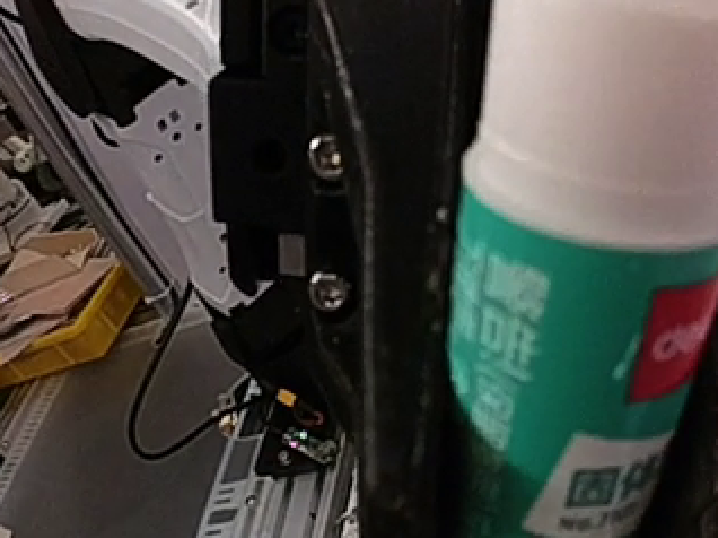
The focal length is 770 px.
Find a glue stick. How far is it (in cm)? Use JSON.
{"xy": [599, 222], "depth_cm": 4.5}
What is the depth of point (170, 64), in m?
0.32
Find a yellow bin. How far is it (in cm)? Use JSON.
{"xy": [86, 340], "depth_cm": 87.9}
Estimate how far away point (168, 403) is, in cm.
77.4
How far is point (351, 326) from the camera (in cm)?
11.0
